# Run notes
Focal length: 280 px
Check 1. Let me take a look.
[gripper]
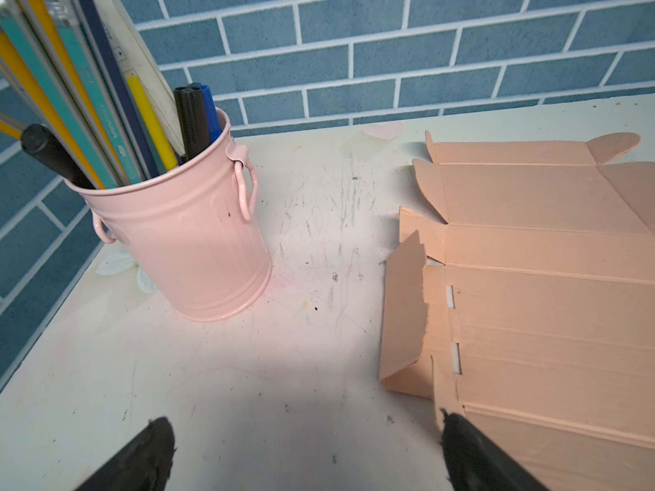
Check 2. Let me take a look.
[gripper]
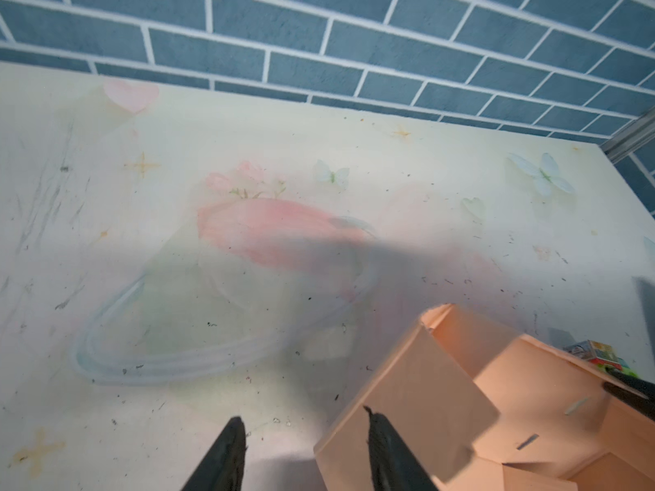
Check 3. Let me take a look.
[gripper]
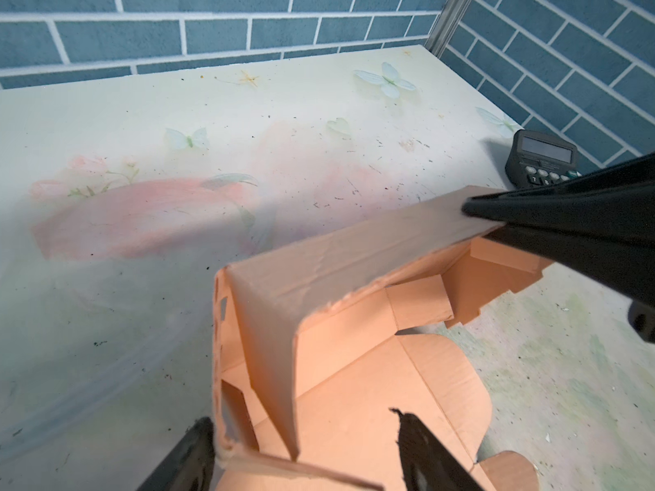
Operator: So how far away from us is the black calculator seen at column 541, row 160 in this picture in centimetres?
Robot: The black calculator seen at column 541, row 160 sits 45.9 cm from the camera.
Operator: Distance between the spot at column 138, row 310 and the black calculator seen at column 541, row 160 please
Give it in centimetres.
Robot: The distance of the spot at column 138, row 310 from the black calculator seen at column 541, row 160 is about 55.9 cm.
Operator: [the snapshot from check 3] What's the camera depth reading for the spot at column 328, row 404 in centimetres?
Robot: The camera depth at the spot at column 328, row 404 is 19.0 cm.
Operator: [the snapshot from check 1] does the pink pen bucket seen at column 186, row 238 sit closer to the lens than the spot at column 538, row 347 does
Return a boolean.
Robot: true
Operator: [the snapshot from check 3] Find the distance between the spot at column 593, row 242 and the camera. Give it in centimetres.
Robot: Looking through the camera, the spot at column 593, row 242 is about 9.2 cm away.
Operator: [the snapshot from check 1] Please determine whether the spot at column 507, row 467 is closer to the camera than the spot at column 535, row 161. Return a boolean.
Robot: true
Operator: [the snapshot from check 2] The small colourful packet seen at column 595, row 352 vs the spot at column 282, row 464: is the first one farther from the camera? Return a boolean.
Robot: true
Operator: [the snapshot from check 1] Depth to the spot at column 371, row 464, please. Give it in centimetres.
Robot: The spot at column 371, row 464 has a depth from the camera of 14.4 cm.
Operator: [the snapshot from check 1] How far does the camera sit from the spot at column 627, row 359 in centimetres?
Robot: Along the camera's viewing axis, the spot at column 627, row 359 is 17.6 cm out.
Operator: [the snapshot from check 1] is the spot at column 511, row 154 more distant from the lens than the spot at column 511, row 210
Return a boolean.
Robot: true
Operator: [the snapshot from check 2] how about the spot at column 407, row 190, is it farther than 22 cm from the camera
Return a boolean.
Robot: true
